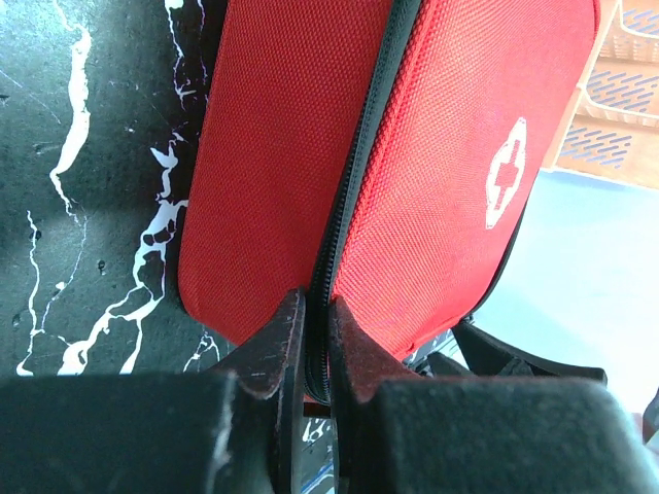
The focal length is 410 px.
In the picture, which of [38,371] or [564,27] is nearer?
[38,371]

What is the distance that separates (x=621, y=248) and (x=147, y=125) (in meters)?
0.795

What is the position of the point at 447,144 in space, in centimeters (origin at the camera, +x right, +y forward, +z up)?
(4.8, 15.4, 4.0)

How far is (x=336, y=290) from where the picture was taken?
13.9 cm

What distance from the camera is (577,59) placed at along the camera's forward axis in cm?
24.2

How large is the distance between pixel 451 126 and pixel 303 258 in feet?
0.243

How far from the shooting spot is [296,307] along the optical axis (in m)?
0.123

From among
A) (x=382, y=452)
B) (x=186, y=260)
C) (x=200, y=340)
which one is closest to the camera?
(x=382, y=452)

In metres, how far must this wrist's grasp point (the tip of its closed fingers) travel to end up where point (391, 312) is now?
0.049

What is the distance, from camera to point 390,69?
0.389 ft

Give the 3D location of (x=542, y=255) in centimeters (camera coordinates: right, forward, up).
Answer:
(41.9, 76.4, -1.1)

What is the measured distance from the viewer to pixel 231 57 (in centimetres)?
14.7

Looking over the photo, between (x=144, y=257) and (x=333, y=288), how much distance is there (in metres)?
0.093

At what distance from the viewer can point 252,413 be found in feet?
0.140

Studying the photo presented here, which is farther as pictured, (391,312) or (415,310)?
(415,310)

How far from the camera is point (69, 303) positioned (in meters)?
0.159

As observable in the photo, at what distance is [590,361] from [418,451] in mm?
886

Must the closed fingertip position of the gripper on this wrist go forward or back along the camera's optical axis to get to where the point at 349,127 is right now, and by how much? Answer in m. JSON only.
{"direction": "back", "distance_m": 0.022}

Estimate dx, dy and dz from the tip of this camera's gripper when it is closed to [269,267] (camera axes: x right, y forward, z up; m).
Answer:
(-0.019, 0.007, 0.012)

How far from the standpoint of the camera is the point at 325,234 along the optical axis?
0.439 feet

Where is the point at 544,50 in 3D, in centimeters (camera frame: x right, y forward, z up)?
(10.6, 19.1, 9.5)

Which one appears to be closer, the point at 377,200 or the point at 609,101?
the point at 377,200

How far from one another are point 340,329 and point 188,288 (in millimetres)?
106

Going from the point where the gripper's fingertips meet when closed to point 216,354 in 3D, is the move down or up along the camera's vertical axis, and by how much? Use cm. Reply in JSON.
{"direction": "down", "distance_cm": 4.4}

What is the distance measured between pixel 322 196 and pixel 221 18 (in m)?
0.092

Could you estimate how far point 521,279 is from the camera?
790mm

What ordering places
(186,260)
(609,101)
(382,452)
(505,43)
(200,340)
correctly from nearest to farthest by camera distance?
(382,452) → (505,43) → (186,260) → (200,340) → (609,101)
